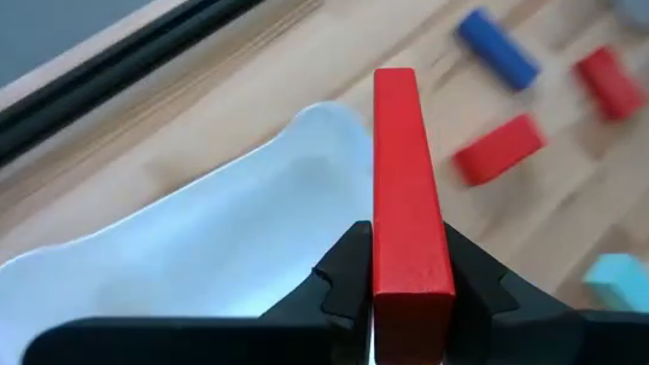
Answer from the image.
**Question:** If a laser pointer's dot moved from the red bar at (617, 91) to the red block at (413, 266) on a screen displaying this picture, would it travel right or left?
**Answer:** Left

**Question:** If a portrait-mode effect kept the foreground crisp and blurred the background, which of the teal block at (619, 278) or the red block at (413, 266) would end up blurrier?
**Answer:** The teal block

**Question:** If the red bar slid sideways at a constant speed, which way, left or right, would get it out of the photo later?
**Answer:** Left

**Question:** Would the red block at (413, 266) have to shift right in the image to move horizontally toward the teal block at (619, 278)?
**Answer:** Yes

**Question:** For the red bar and the red block at (413, 266) to be equally far from the camera by moving only the red block at (413, 266), should the red block at (413, 266) go away from the camera or toward the camera?
**Answer:** Away from the camera

